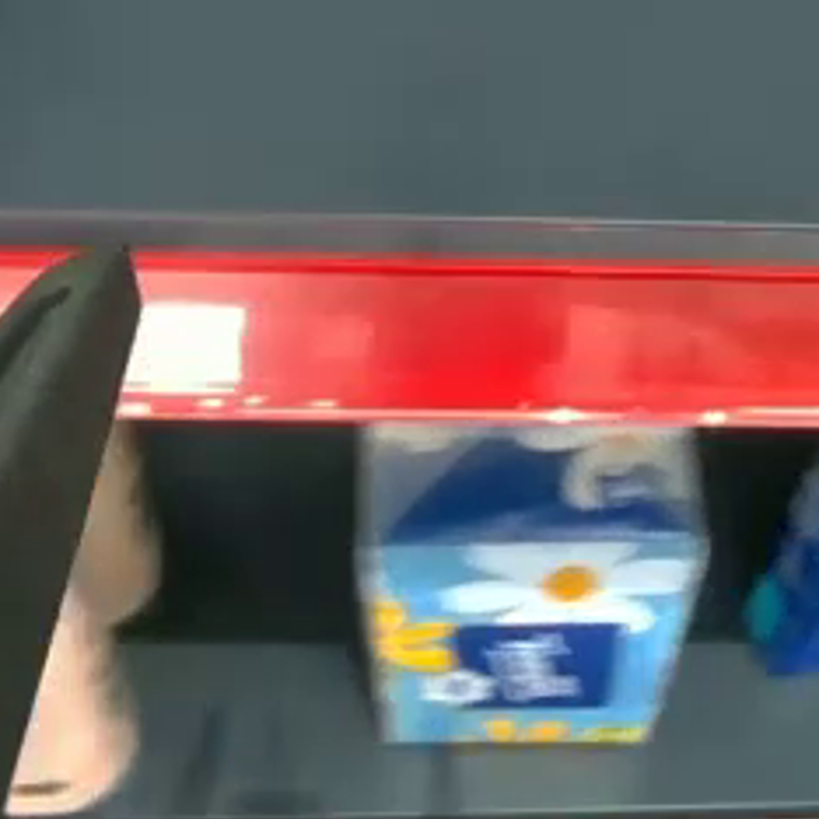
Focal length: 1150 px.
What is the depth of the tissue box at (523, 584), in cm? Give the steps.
Real size ≈ 13.0 cm
Opposite edges: (362, 584), (694, 584)
Size in pixels = 694 − 362 = 332 px
Depth = focal length × real size / size in pixels = 1150 × 13.0 / 332 = 45.0 cm
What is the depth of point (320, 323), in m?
0.250
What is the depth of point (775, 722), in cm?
58.1
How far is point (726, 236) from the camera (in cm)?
24.7
